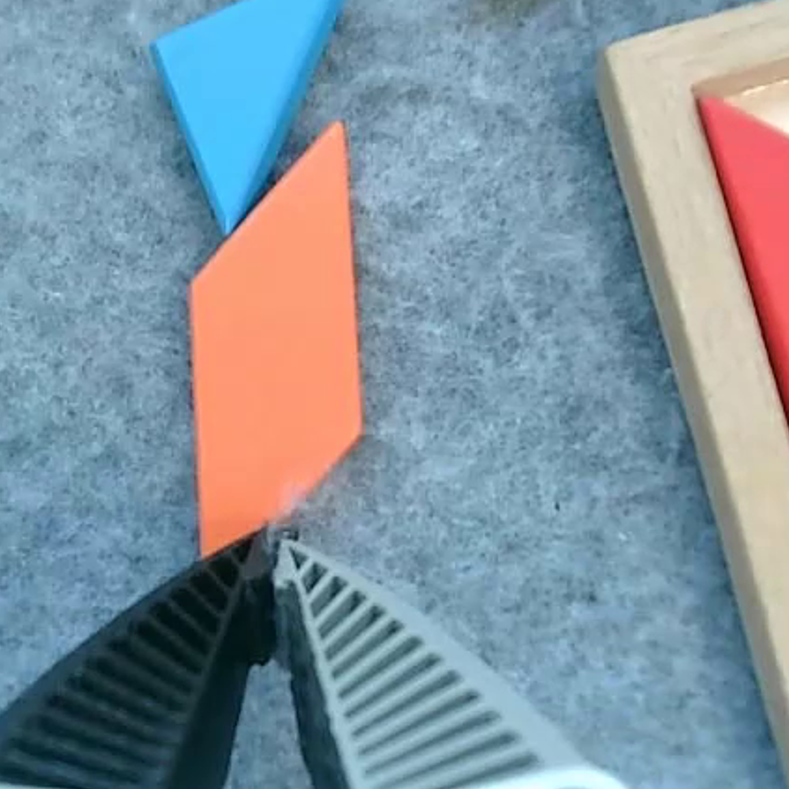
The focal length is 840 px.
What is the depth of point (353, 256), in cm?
13.3
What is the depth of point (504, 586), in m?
0.127
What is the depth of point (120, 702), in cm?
9.1
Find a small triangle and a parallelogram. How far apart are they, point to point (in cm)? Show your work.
Small triangle: pixel (247, 77), depth: about 12.9 cm
Parallelogram: pixel (273, 344), depth: about 12.4 cm
Offset across the image: about 4.1 cm
Depth offset = 12.9 - 12.4 = 0.5 cm
Distance = sqrt(offset across the image^2 + depth offset^2) = sqrt(4.1^2 + 0.5^2) = 4.1 cm
